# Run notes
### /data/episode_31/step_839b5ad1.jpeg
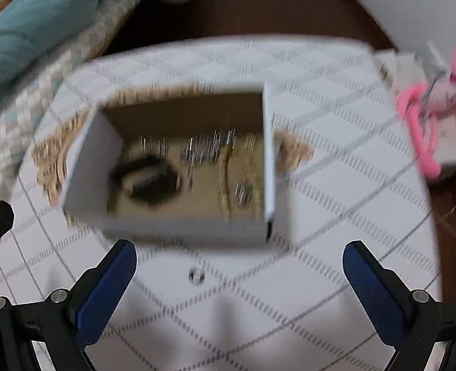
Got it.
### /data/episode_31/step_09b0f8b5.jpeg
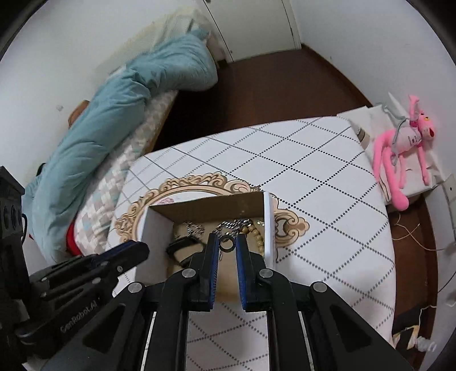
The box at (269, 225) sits 17 cm from the camera.
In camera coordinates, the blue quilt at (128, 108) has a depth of 47 cm.
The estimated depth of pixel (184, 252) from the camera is 27 cm.
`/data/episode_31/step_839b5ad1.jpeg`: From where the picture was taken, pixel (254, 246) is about 22 cm away.
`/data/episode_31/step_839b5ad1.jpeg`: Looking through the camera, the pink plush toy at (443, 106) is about 48 cm away.
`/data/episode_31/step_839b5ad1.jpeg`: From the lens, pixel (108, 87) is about 35 cm away.
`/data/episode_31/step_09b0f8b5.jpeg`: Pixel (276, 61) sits 140 cm from the camera.
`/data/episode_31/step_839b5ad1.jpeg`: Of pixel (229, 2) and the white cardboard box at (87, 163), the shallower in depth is the white cardboard box at (87, 163).
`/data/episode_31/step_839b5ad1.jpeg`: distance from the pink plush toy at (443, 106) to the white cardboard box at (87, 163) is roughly 82 cm
